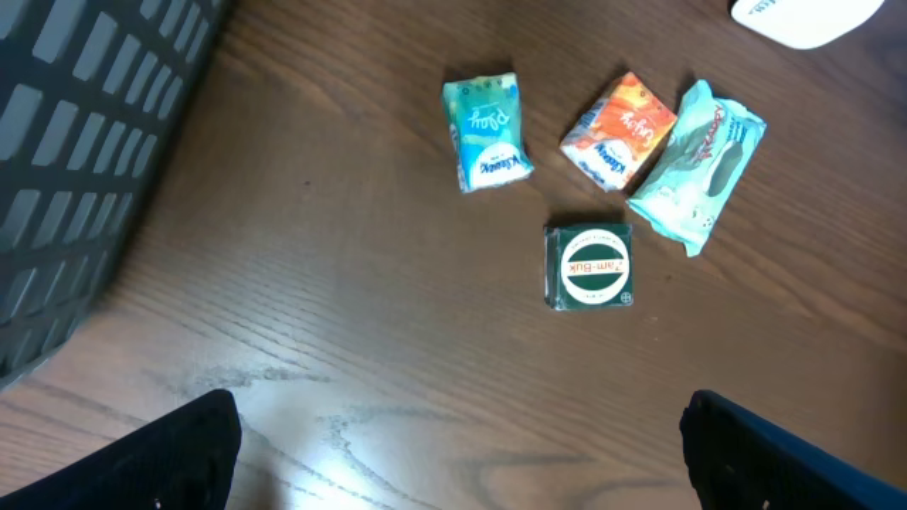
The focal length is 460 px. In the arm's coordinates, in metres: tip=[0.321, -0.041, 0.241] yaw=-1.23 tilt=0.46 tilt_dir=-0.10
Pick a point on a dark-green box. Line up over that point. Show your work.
Dark-green box: pixel (587, 248)
Spot straight below the gripper: (385, 286)
Gap right in the image ≈ 0.145 m
Gap up in the image ≈ 0.030 m
Image right, in the arm's axes = (cos(yaw), sin(yaw)) = (cos(-1.23), sin(-1.23)) = (0.334, -0.942)
Image up, in the arm's axes = (-sin(yaw), cos(yaw)) = (0.942, 0.334)
Move = gap right × image right + gap up × image up = 0.145 × (0.334, -0.942) + 0.030 × (0.942, 0.334) = (0.077, -0.127) m
Goal = tip + move = (0.321, -0.041) + (0.077, -0.127) = (0.398, -0.168) m
Length of the move = √(0.077² + (-0.127)²) = 0.149 m
Lined up to begin with (within 0.02 m)? 0.149 ≥ 0.02, so no
